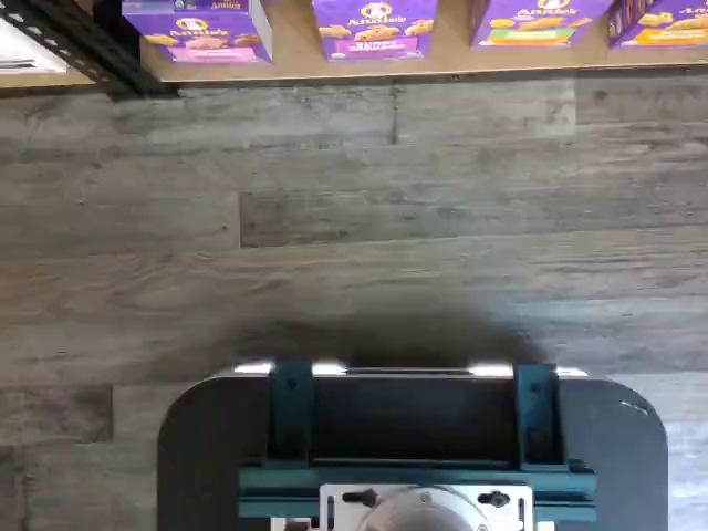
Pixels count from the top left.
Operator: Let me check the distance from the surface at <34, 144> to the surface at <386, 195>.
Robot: 53.1 cm
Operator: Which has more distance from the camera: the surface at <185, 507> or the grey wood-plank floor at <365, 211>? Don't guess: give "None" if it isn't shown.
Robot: the grey wood-plank floor at <365, 211>
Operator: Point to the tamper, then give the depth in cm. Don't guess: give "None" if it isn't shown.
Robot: None
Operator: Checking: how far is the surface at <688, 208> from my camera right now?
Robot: 97.9 cm
